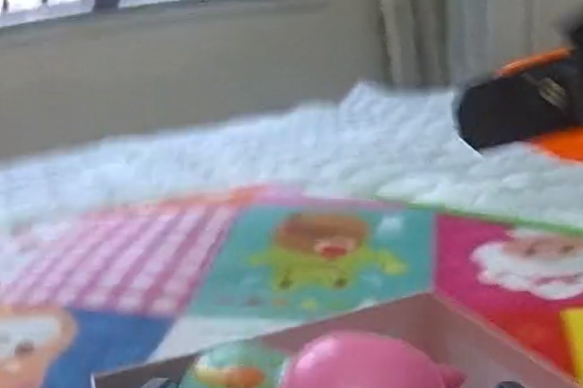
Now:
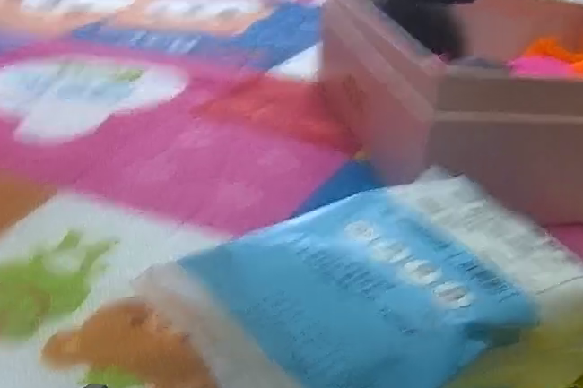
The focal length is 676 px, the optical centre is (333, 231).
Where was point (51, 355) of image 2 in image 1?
out of view
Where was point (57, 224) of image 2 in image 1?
out of view
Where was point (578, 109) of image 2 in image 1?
out of view
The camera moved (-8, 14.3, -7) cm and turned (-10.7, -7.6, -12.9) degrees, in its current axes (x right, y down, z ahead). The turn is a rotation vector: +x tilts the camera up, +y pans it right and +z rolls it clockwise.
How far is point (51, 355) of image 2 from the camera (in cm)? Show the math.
Match in image 1: out of view, so can't triangulate
Estimated depth ≈ 18.4 cm
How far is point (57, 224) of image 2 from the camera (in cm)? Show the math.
Match in image 1: out of view, so can't triangulate
Estimated depth ≈ 24.8 cm
